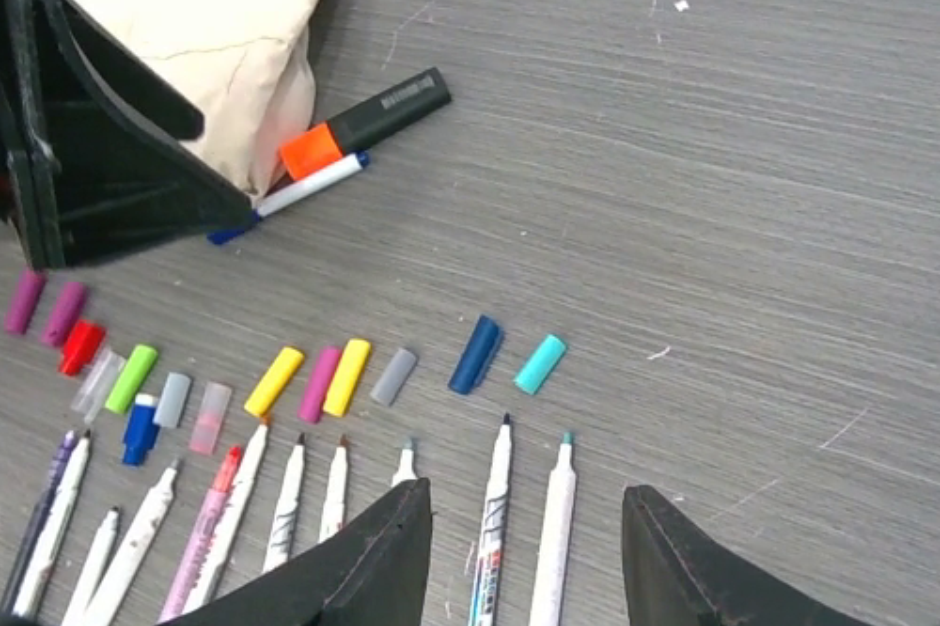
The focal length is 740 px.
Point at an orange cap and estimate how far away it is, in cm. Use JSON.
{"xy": [309, 153], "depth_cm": 43.0}
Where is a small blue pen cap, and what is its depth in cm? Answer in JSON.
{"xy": [476, 359], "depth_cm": 37.8}
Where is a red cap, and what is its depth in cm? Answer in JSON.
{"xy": [87, 335], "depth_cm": 43.7}
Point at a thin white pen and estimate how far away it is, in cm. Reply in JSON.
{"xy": [292, 478], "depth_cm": 38.5}
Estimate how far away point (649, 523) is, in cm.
11.6
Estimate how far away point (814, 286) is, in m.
0.36
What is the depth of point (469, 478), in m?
0.37
